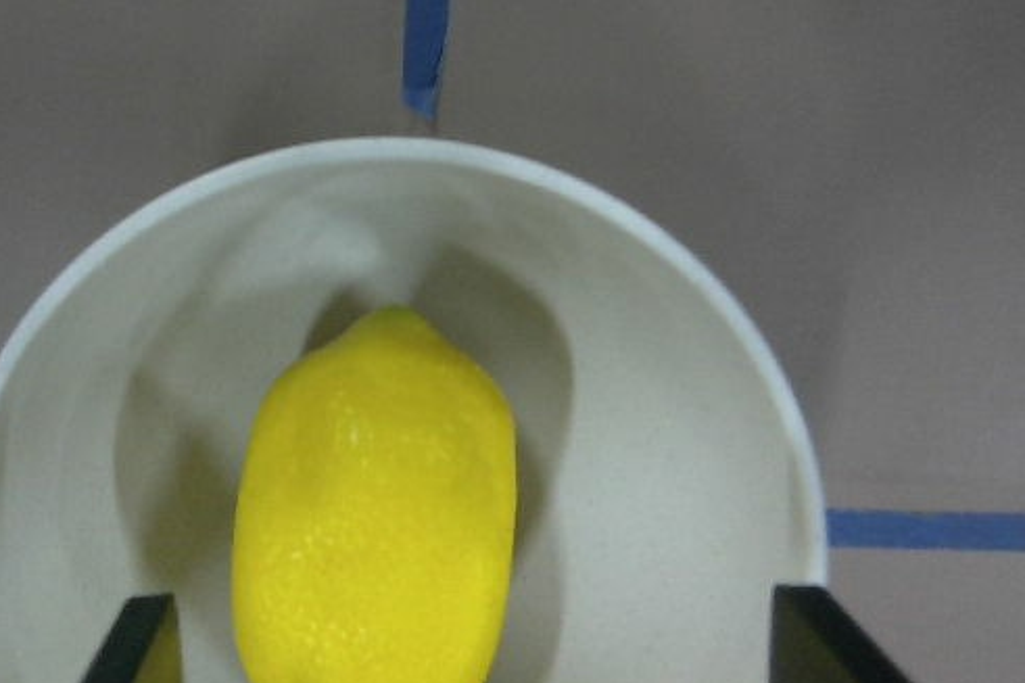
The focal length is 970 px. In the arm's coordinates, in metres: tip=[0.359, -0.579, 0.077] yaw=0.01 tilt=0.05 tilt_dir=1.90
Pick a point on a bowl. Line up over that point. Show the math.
Bowl: pixel (669, 481)
Where the gripper would land: (462, 563)
Gap right in the picture: about 0.045 m
Gap up in the picture: about 0.008 m
Picture right, in the arm's axes = (cos(yaw), sin(yaw)) = (cos(0.01), sin(0.01)) = (1.000, 0.010)
Picture up, in the arm's axes = (-sin(yaw), cos(yaw)) = (-0.010, 1.000)
Move = gap right * picture right + gap up * picture up = 0.045 * (1.000, 0.010) + 0.008 * (-0.010, 1.000) = (0.045, 0.008) m
New position = tip + move = (0.359, -0.579) + (0.045, 0.008) = (0.404, -0.571) m
Length of the move = sqrt(0.045^2 + 0.008^2) = 0.046 m
Already lined up (within 0.02 m)? 0.046 >= 0.02, so no
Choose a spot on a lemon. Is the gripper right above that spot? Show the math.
Lemon: pixel (372, 564)
Where the gripper would land: (462, 563)
Gap right in the picture: about -0.016 m
Gap up in the picture: about 0.001 m
Picture right, in the arm's axes = (cos(yaw), sin(yaw)) = (cos(0.01), sin(0.01)) = (1.000, 0.010)
Picture up, in the arm's axes = (-sin(yaw), cos(yaw)) = (-0.010, 1.000)
Move = gap right * picture right + gap up * picture up = -0.016 * (1.000, 0.010) + 0.001 * (-0.010, 1.000) = (-0.016, 0.001) m
New position = tip + move = (0.359, -0.579) + (-0.016, 0.001) = (0.343, -0.578) m
Length of the move = sqrt((-0.016)^2 + 0.001^2) = 0.016 m
Lined up (within 0.02 m)? 0.016 < 0.02, so yes
